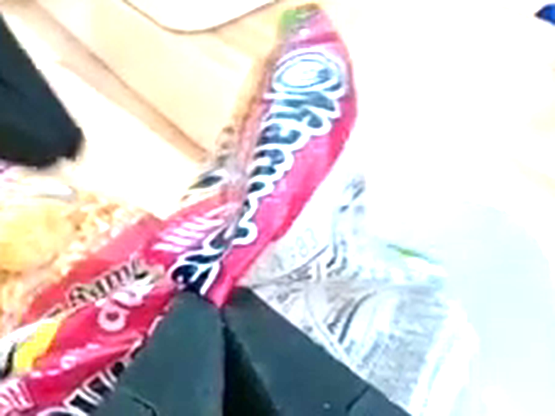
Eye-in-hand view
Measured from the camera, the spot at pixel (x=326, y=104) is 12.9 centimeters away.
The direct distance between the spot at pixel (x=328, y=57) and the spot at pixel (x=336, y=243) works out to 3.6 centimeters.
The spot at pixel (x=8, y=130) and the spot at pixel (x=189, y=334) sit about 10.1 centimeters from each other.
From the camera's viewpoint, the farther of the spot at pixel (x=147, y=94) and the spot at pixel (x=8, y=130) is the spot at pixel (x=147, y=94).
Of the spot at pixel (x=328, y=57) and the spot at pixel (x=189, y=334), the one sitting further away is the spot at pixel (x=328, y=57).
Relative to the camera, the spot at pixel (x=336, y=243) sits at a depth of 12.1 centimeters.
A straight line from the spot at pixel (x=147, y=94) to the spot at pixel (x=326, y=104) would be 25.9 centimeters long.
